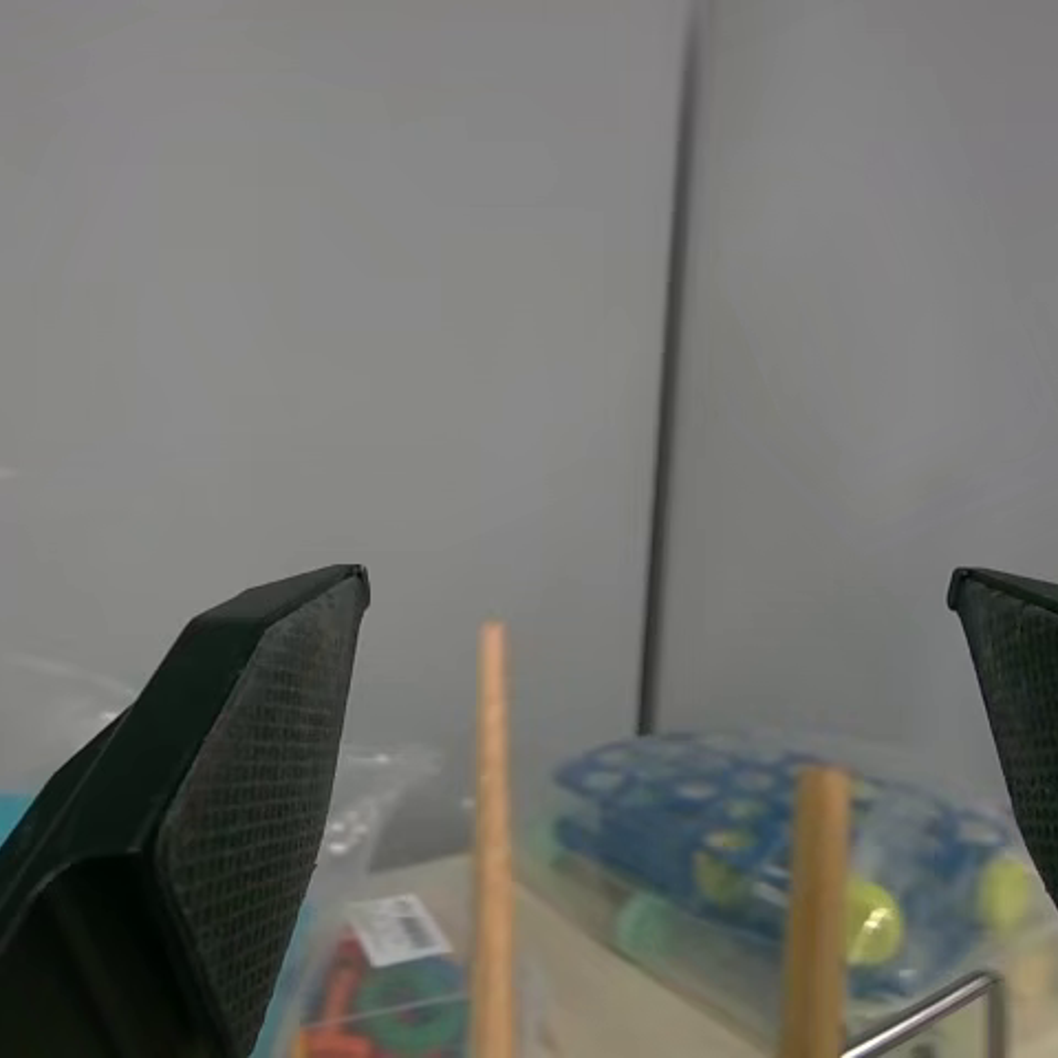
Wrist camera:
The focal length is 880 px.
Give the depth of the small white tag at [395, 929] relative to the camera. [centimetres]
The depth is 40.1 cm.
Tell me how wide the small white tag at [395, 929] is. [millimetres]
I'd say 39 mm.
